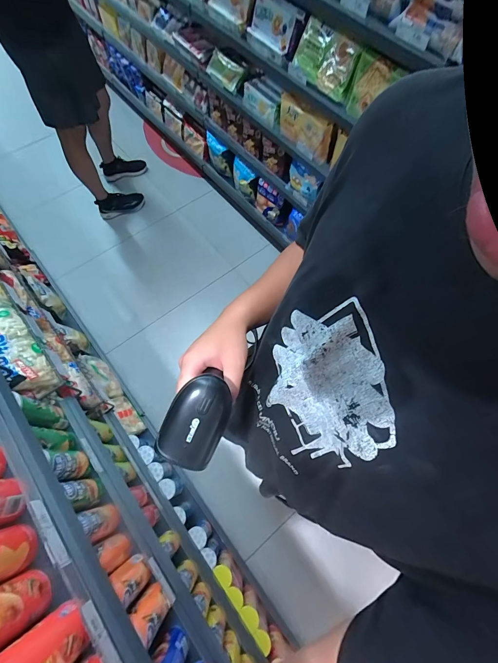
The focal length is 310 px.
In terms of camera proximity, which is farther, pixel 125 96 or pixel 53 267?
pixel 125 96

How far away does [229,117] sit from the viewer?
1.67 metres

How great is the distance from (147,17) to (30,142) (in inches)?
41.46

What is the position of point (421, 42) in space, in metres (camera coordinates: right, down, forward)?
(0.439, -0.739, 0.790)

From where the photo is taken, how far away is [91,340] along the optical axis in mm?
1534

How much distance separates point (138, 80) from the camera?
2208 mm

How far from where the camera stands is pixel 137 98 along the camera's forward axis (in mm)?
2242

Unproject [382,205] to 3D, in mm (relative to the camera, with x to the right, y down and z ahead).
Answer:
(110, -104, 256)

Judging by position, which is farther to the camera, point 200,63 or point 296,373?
point 200,63

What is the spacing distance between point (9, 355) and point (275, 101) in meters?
1.40

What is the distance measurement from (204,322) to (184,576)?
1265mm

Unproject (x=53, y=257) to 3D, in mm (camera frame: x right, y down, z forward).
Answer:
(-1097, -415, 1741)

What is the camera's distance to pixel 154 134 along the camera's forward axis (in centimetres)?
219.2

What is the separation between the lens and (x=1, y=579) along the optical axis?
42.5 centimetres

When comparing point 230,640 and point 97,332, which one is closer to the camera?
point 230,640

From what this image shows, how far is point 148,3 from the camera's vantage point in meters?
1.78

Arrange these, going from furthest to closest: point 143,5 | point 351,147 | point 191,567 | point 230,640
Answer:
point 143,5 > point 191,567 > point 230,640 > point 351,147

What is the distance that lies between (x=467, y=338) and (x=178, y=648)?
0.78m

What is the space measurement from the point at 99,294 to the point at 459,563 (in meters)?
1.84

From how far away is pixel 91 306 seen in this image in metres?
1.67

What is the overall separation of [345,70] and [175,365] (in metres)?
1.46

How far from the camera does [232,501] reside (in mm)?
1328

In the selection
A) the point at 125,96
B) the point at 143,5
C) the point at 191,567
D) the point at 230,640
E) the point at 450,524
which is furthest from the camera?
the point at 125,96
